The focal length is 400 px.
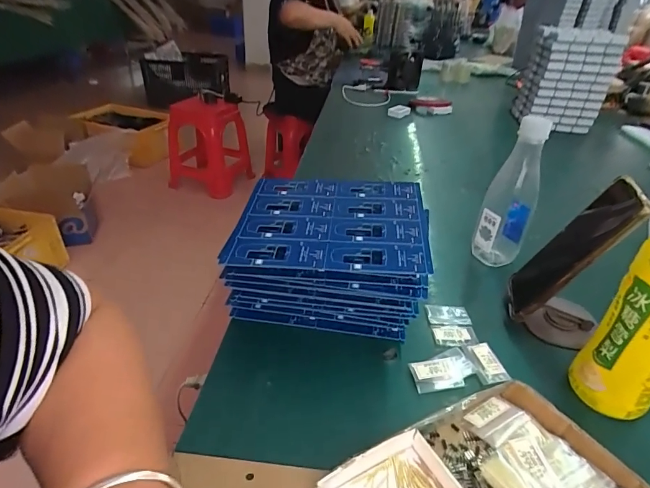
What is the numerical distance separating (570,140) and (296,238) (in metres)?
0.981

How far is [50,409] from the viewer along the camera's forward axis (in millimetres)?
232

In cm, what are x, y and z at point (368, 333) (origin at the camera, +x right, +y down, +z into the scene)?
(4.7, 9.7, 43.7)

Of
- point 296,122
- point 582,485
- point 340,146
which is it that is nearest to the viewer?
point 582,485

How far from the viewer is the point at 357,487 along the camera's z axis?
11.69 inches

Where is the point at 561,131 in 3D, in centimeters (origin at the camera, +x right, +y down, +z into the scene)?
(60.7, -29.0, 103.6)

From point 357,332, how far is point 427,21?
2.307 m

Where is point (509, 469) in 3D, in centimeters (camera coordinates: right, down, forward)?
(13.7, 16.7, 30.0)

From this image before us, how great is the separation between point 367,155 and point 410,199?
0.516 metres

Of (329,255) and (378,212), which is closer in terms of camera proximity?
(329,255)

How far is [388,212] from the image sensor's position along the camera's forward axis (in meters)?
0.432

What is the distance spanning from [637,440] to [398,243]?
30.2 cm

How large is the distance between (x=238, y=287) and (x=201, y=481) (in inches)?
6.95

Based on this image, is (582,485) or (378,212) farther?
(378,212)

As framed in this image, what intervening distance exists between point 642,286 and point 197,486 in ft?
1.201

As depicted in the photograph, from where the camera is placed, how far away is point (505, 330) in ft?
1.526

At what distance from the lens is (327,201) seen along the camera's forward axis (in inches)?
17.86

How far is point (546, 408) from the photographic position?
0.341 metres

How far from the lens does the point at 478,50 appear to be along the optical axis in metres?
2.305

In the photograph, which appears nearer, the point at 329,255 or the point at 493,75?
the point at 329,255

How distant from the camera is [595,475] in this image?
11.81 inches

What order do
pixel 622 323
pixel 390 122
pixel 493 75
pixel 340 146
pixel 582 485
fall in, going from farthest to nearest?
1. pixel 493 75
2. pixel 340 146
3. pixel 390 122
4. pixel 622 323
5. pixel 582 485

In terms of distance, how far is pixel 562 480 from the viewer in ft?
0.979
